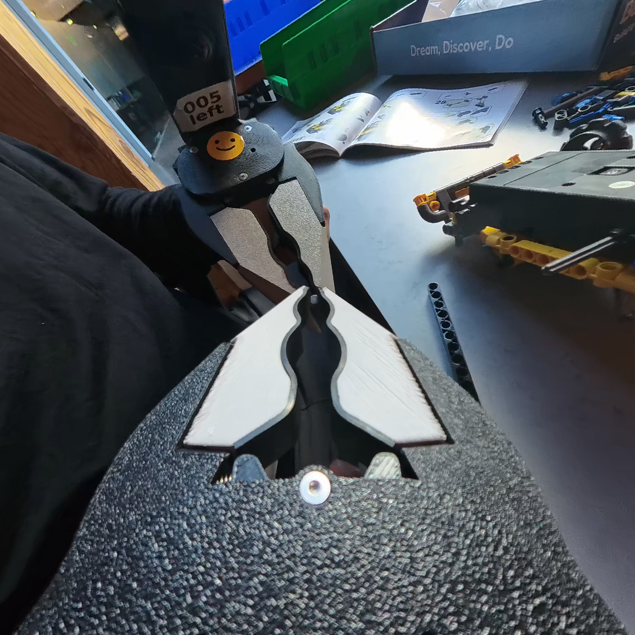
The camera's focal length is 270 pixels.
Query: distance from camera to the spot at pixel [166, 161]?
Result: 398.2 cm
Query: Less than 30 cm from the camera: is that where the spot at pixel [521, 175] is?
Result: yes
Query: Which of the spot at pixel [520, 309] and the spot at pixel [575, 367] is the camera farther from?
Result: the spot at pixel [520, 309]
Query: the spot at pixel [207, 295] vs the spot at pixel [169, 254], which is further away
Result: the spot at pixel [207, 295]
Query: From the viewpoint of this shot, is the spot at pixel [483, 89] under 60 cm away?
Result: yes
